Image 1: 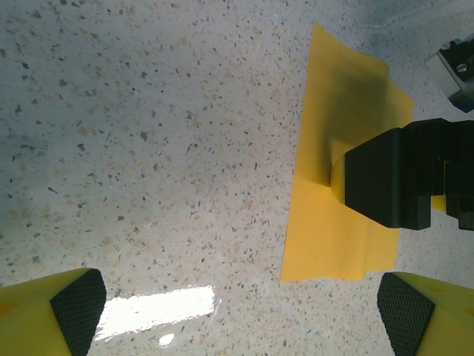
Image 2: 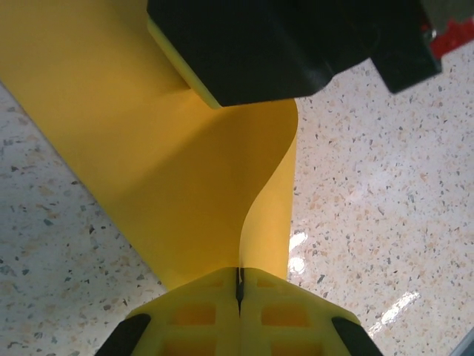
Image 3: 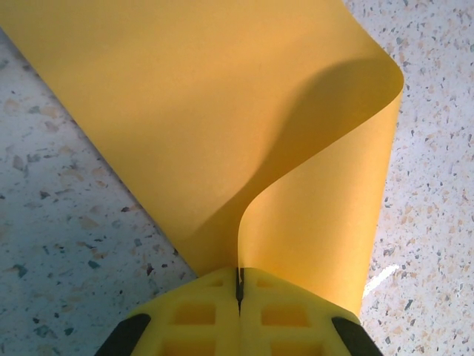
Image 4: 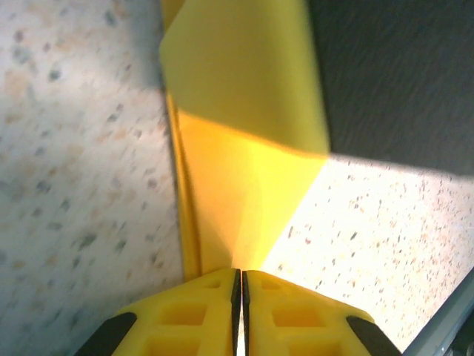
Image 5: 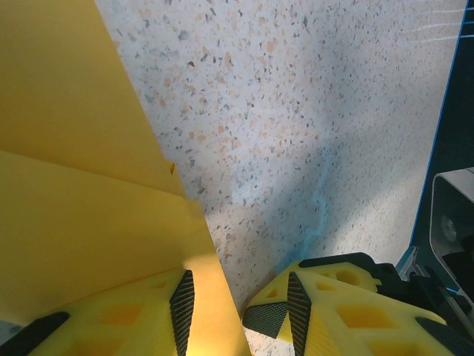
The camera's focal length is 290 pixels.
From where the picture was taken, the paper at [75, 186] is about 6.9 cm away.
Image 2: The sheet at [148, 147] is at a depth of 12.2 cm.
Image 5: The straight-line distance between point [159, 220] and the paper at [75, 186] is 2.6 cm.
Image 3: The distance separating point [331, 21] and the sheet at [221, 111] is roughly 5.3 cm.
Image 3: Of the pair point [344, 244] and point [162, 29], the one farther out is point [344, 244].
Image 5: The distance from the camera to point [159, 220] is 8.7 cm.
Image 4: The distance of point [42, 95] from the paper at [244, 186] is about 5.9 cm.
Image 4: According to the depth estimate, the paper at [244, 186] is 9.4 cm from the camera.
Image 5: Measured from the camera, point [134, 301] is 6.8 cm away.
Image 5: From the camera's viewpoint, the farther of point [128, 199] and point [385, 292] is point [385, 292].
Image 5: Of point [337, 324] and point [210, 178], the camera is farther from point [210, 178].
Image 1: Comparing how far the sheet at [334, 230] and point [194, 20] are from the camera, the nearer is point [194, 20].
